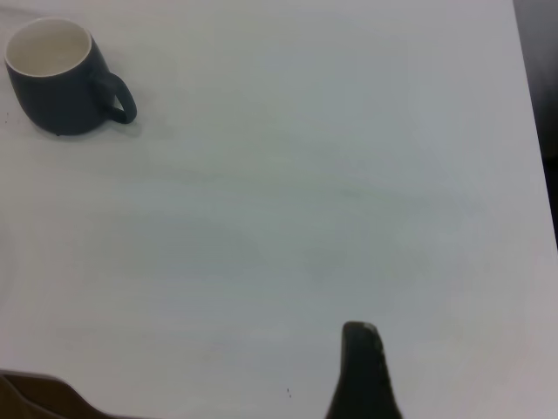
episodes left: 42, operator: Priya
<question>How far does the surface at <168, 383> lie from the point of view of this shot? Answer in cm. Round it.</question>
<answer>About 45 centimeters</answer>
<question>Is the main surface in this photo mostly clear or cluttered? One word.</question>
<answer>Clear</answer>
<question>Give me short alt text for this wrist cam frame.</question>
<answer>Dark mug on a pale tabletop</answer>
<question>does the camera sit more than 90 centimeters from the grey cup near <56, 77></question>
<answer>Nope</answer>
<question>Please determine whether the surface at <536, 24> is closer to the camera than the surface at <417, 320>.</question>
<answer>Nope</answer>
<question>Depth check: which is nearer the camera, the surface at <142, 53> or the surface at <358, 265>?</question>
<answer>The surface at <358, 265></answer>
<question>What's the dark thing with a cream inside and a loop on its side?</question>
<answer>It's a mug with a handle.</answer>
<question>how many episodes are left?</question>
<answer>42 episodes</answer>
